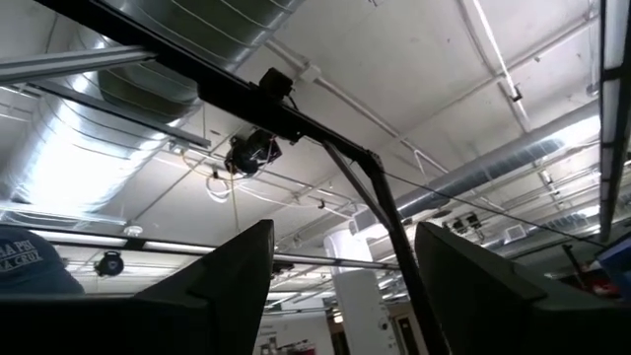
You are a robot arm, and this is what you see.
Measured in 3D, the distance from the surface at column 259, row 21 to the surface at column 89, row 87 is 0.91 m.
The straight-line distance between the surface at column 447, row 45 and the surface at column 281, row 316 is 5.14 m.
Of the surface at column 183, row 114 and the surface at column 593, row 124, the camera is farther from the surface at column 593, row 124.
The depth of the surface at column 281, row 316 minus the depth of the surface at column 89, row 87 comes out to 4.25 m.
In this image, the surface at column 447, row 45 is behind the surface at column 259, row 21 by roughly 1.00 m.
Measured point to point, the surface at column 183, row 114 and the surface at column 593, row 124 are 3.63 m apart.
